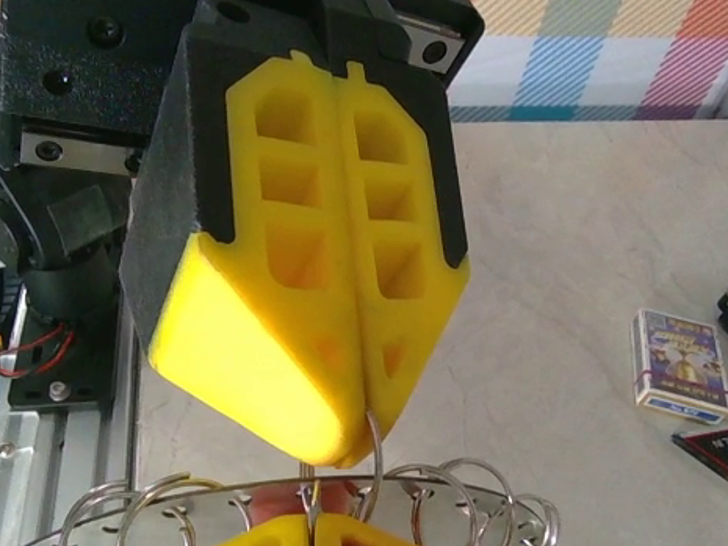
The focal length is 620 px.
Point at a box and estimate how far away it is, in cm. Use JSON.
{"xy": [675, 349], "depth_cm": 46.7}
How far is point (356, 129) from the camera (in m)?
0.106
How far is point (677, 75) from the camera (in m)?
0.761
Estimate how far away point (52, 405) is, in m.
0.412
